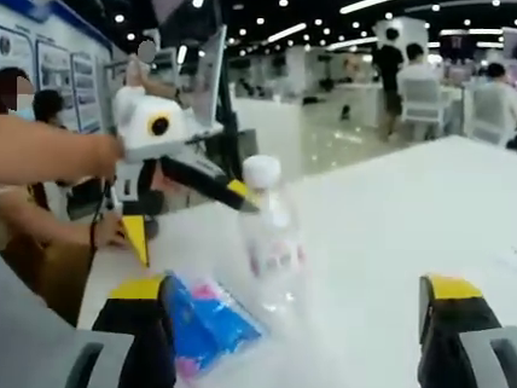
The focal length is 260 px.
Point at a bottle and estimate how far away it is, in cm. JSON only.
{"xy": [271, 227], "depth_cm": 21.9}
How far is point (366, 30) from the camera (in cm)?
468.1
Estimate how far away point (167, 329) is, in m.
0.073
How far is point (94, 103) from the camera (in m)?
3.015
